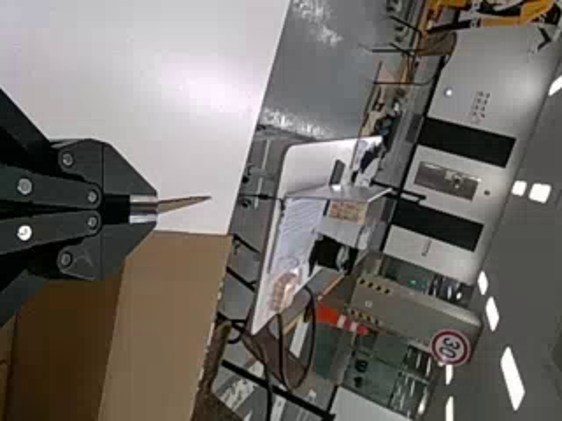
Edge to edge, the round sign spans 1.4 feet.
